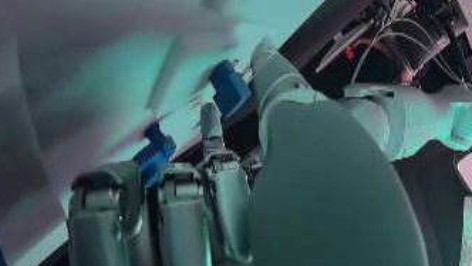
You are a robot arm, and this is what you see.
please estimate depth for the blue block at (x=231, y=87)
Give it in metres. Roughly 0.122 m from the viewpoint.
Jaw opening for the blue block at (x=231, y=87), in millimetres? It's about 23 mm across.
